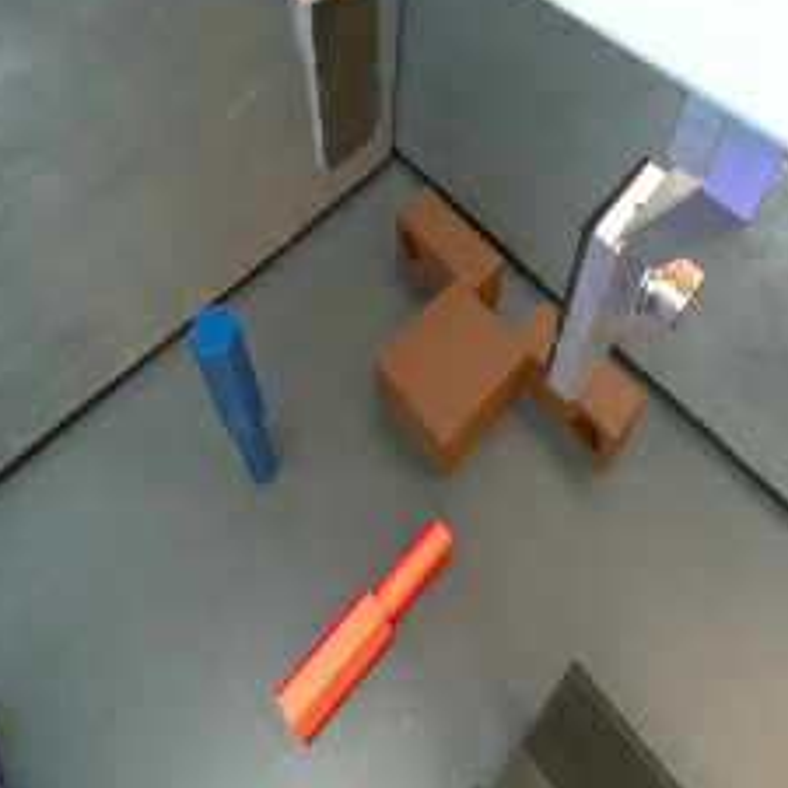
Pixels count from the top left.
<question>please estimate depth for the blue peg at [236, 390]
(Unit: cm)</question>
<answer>approx. 25.0cm</answer>
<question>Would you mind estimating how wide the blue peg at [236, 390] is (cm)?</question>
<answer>approx. 2.0cm</answer>
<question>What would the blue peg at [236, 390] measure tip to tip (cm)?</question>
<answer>approx. 9.6cm</answer>
